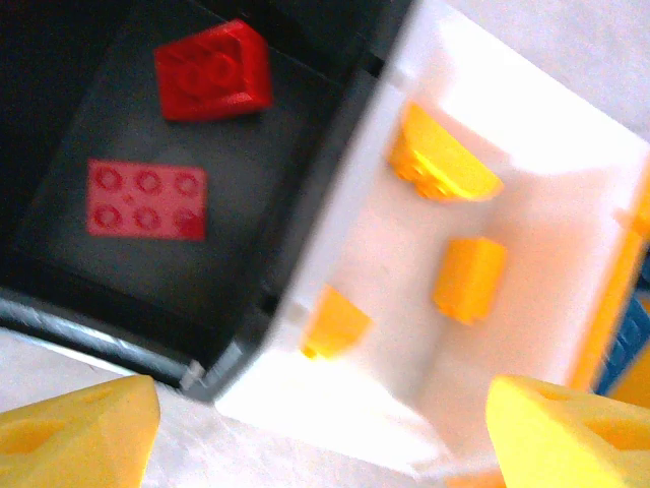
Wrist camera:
**Question:** Pushing it toward the image centre, which direction does the yellow brick near (470, 273) go: right or left?
**Answer:** left

**Question:** Suppose the red lego near (213, 73) was accidentally set down in the yellow brick near (470, 273)'s spot. To return it, should it go left or right in this view?
**Answer:** left

**Question:** To drag a selection box from the center of the red lego near (213, 73) to the center of the yellow brick near (470, 273) in top-origin pixel coordinates, would the y displacement be negative or positive?
**Answer:** positive

